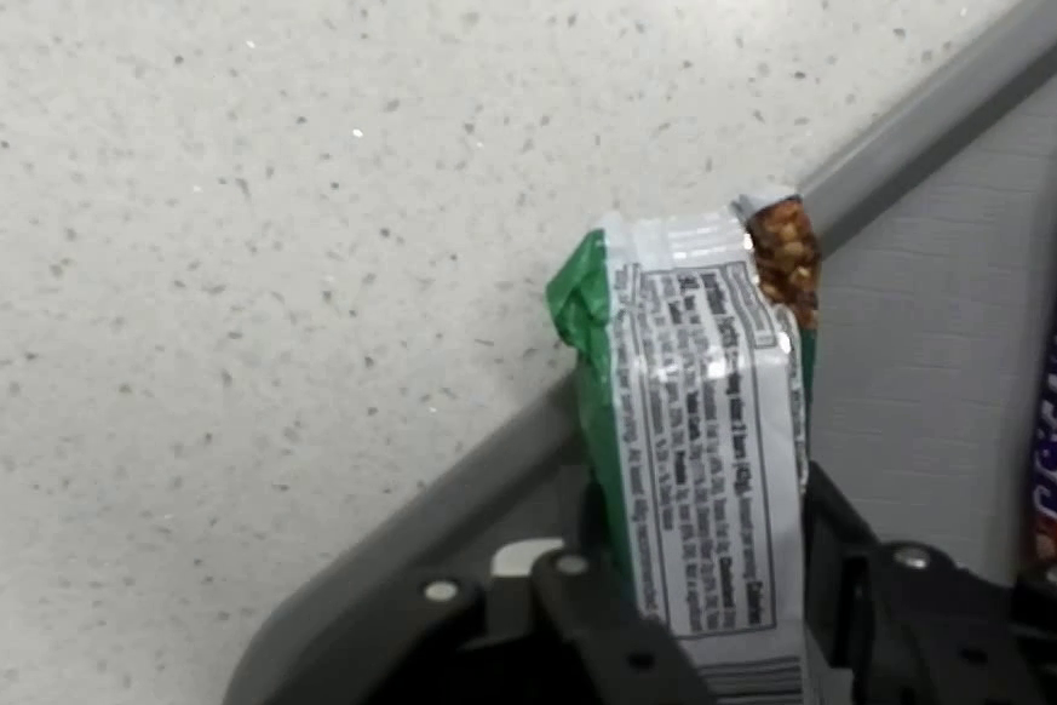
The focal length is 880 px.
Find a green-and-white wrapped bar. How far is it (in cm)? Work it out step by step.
Position in the image: (691, 350)
Endpoints: (586, 446), (806, 451)
Apparent size = √((806 − 586)² + (451 − 446)²) = 220 px
Real size ≈ 3.7 cm
Distance = focal length × real size ÷ apparent size = 880 × 3.7 ÷ 220 = 14.8 cm
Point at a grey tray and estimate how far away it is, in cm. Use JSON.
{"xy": [894, 400], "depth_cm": 21.2}
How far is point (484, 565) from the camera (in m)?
0.215
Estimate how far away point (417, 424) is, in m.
0.209
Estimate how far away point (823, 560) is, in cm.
14.3
